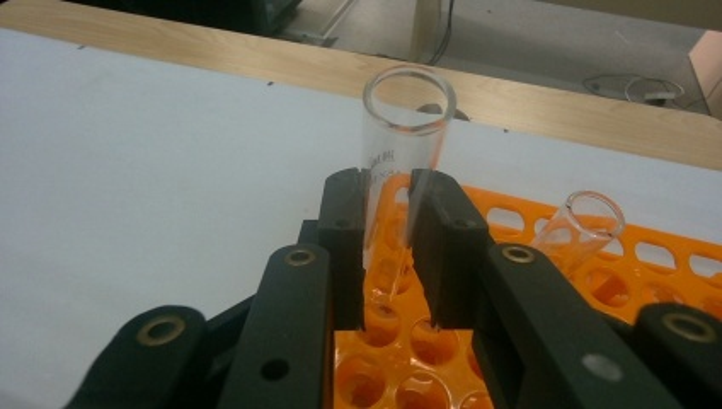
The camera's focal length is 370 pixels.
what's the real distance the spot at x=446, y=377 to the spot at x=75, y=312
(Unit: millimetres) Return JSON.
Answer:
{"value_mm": 193}
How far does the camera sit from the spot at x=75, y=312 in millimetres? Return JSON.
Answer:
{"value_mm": 195}
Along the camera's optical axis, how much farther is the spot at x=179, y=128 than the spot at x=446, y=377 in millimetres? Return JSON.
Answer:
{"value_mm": 150}
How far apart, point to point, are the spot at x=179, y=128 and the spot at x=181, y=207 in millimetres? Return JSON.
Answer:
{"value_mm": 80}
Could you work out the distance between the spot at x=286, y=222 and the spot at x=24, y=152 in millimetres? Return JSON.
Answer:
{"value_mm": 206}
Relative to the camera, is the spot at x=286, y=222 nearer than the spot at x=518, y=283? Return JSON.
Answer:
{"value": false}
